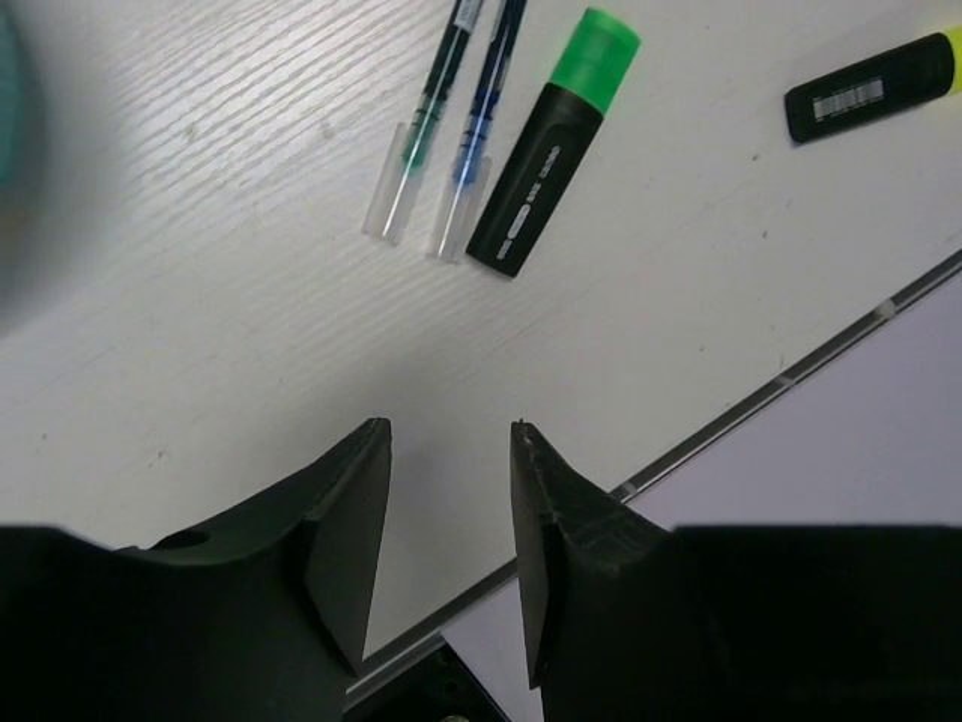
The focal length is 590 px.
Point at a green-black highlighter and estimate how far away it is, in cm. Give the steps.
Location: (576, 98)
Endpoints: (524, 128), (583, 158)
Size in the image = sqrt((583 - 524)^2 + (158 - 128)^2) = 66 px
Physical size ≈ 2.6 cm
Depth = focal length * physical size / size in the image = 590 * 2.6 / 66 = 23.2 cm
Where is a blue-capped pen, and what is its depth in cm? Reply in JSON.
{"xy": [462, 196], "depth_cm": 23.7}
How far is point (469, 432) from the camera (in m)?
0.263
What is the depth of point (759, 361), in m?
0.289
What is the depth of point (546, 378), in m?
0.265
